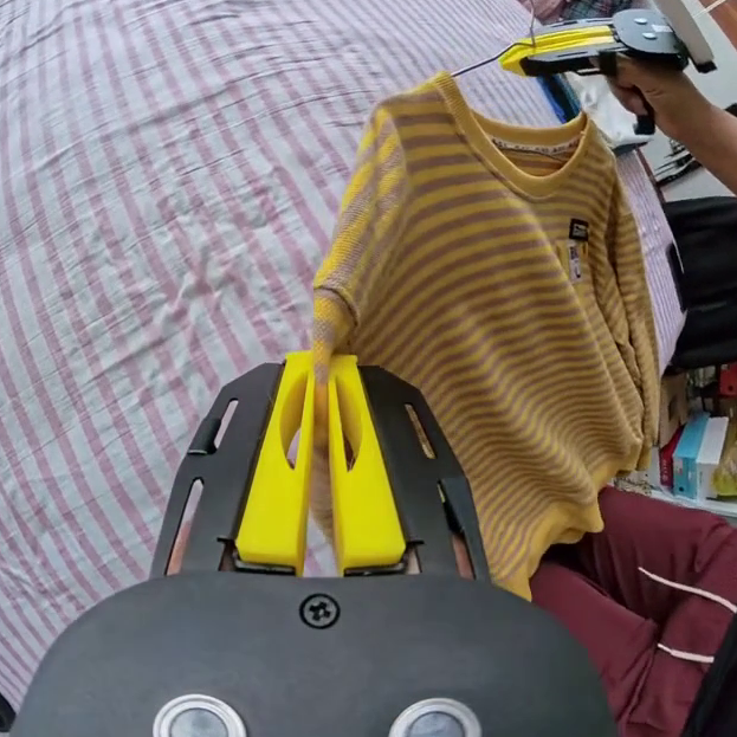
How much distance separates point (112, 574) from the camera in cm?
22.1

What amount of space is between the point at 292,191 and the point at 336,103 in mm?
147

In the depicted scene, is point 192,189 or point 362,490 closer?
point 362,490

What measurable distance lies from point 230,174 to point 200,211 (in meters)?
0.053

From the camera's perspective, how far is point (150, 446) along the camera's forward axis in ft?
0.810

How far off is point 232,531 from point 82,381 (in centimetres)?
27.9

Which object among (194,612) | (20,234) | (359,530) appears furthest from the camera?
(20,234)

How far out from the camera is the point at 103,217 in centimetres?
23.2

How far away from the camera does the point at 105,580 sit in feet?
0.712

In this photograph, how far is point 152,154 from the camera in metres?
0.251

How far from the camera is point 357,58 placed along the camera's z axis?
1.122 feet

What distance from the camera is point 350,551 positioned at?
0.209 feet

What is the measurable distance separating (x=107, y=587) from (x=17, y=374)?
228mm

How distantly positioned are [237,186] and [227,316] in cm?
13.8

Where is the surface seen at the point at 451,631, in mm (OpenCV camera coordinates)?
(16, 45, 47)

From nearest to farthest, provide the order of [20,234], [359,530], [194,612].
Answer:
[194,612], [359,530], [20,234]

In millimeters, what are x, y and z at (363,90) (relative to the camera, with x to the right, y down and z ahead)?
(9, -356, 341)

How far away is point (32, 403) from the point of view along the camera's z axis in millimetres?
201

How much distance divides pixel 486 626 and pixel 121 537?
32.5 centimetres

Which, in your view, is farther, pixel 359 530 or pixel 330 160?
pixel 330 160

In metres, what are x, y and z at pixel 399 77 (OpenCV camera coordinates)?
(0.063, -0.407, 0.365)

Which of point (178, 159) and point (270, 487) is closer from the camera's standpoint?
point (270, 487)

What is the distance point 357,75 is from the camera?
0.339 m
